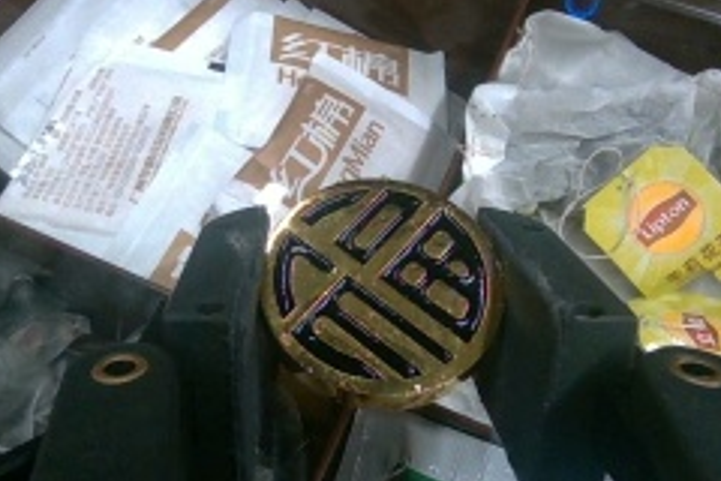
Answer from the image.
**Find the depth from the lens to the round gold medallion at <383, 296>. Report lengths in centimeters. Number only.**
8.8

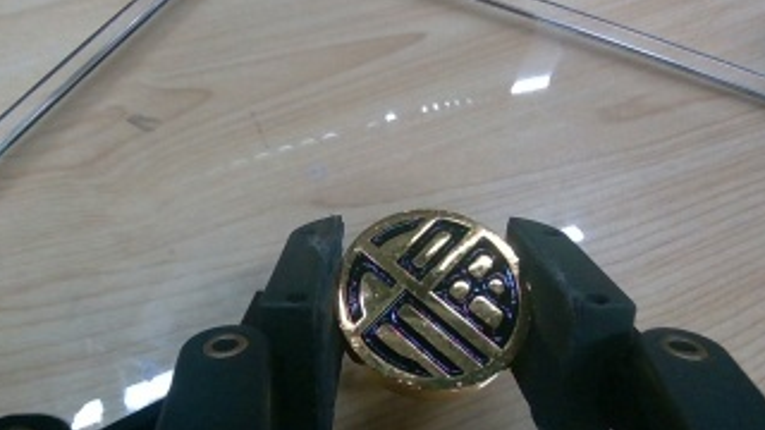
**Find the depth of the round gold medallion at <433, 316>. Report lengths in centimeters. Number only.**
8.0

